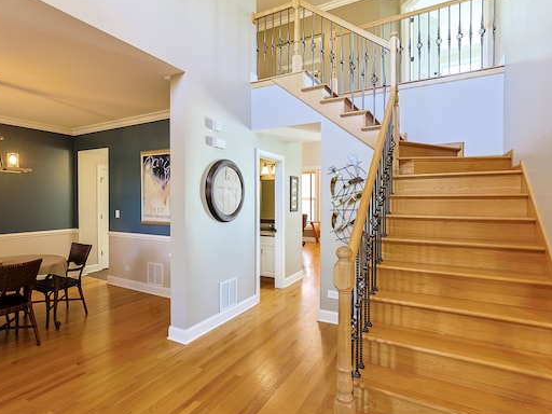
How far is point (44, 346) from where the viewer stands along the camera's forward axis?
2887mm

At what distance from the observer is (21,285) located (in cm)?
278

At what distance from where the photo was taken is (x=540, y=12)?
248 cm

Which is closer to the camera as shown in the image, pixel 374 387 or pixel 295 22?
pixel 374 387

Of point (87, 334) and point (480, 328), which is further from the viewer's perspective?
point (87, 334)

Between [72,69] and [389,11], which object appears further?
[389,11]

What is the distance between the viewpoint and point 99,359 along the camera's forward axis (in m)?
2.69

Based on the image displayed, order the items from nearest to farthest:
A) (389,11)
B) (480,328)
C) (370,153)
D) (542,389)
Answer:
(542,389) → (480,328) → (370,153) → (389,11)

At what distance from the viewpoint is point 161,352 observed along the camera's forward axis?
2.87 meters

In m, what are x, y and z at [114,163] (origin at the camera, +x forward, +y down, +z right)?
(5.07, -0.72, -2.68)

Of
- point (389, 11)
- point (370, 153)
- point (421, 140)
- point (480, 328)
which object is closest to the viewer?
point (480, 328)

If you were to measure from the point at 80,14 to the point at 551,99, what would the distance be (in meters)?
3.27

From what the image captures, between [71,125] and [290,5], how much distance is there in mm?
4047

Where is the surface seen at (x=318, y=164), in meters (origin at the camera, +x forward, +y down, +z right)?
(9.79, -1.32, 1.30)

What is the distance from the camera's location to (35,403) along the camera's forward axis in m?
2.08

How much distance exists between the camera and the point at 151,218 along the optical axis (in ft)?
15.5

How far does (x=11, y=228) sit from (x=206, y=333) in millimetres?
3795

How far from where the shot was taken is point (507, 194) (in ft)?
8.83

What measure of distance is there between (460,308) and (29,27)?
350 centimetres

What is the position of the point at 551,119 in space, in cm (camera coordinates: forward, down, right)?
(223, -60, 187)

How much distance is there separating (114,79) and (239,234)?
2.20 m

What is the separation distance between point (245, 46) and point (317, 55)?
282 cm

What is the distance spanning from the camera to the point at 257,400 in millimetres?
2210
